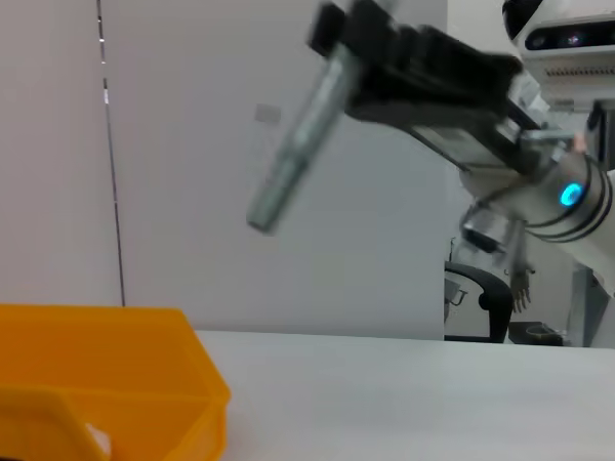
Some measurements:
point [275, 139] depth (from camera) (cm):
72.2
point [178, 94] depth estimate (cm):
73.4
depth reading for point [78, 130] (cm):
69.6
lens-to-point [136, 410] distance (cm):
42.9
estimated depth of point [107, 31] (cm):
73.7
